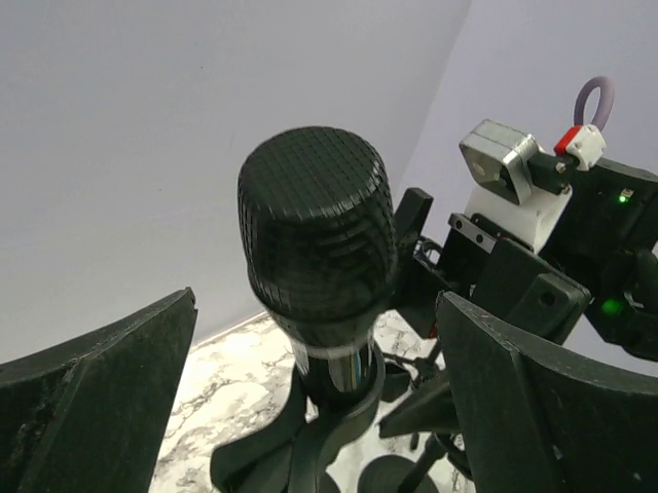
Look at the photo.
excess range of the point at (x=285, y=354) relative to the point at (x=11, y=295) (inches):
11.5
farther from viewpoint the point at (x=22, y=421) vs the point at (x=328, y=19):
point at (x=328, y=19)
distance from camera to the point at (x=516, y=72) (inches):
30.2
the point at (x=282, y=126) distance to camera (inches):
21.5
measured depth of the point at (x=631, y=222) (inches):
10.2
